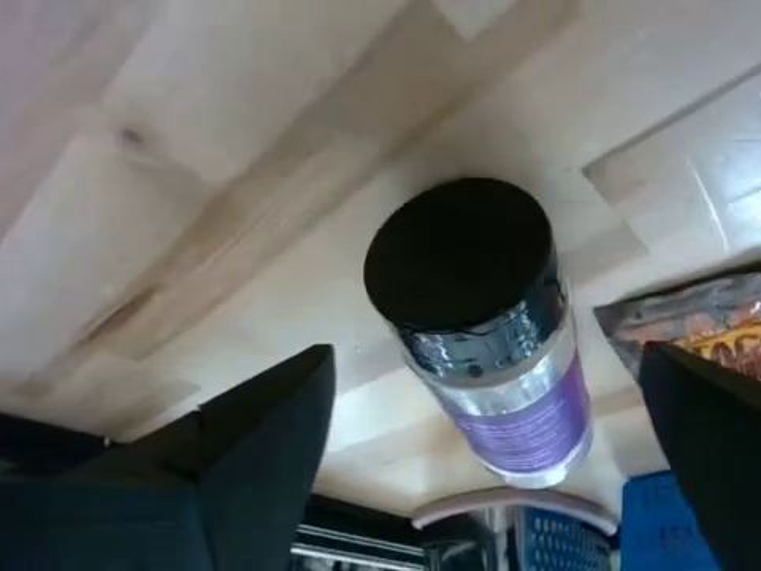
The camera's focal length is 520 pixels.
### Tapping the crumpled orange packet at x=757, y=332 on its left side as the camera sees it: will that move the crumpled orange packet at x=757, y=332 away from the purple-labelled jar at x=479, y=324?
yes

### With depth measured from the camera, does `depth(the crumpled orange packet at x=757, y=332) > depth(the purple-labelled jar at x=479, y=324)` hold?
yes

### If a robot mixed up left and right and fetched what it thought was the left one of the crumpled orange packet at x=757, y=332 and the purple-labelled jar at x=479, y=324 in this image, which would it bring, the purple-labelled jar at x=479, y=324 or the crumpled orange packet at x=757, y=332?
the crumpled orange packet

